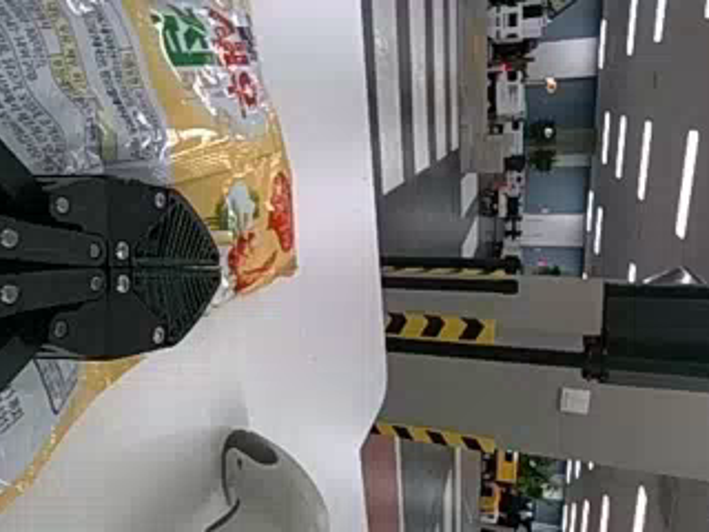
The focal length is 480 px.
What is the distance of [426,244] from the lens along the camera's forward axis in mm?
4571

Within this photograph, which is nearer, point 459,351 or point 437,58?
point 459,351

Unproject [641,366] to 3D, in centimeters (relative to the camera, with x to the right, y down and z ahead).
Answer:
(80.2, 28.2, 131.4)

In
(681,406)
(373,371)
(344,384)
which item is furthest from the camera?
(681,406)

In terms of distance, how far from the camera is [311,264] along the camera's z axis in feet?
1.500

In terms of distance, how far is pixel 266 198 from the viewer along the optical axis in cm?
24.0

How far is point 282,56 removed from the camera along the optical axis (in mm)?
396

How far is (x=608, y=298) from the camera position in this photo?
145.0 cm

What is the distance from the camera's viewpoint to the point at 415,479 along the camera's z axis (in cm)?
454.3

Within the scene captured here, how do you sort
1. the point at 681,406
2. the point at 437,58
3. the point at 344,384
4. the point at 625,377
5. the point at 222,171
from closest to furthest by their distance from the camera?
the point at 222,171 < the point at 344,384 < the point at 625,377 < the point at 681,406 < the point at 437,58

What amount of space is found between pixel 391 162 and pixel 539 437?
6.421ft

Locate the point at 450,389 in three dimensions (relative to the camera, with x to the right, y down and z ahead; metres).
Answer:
(0.490, 0.624, 2.429)

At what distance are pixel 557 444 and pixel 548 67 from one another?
1284.1 centimetres

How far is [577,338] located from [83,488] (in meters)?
2.281

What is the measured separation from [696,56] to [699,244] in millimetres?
2239

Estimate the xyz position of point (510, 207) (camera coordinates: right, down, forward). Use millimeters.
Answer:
(3297, -1240, 10046)

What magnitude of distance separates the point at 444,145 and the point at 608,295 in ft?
13.284

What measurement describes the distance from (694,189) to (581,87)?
8.596 metres

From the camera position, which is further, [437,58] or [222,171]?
[437,58]

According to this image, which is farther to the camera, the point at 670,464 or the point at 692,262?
the point at 692,262

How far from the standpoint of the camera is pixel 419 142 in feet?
13.401

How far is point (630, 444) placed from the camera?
220.1 centimetres

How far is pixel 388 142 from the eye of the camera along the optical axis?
10.613 feet
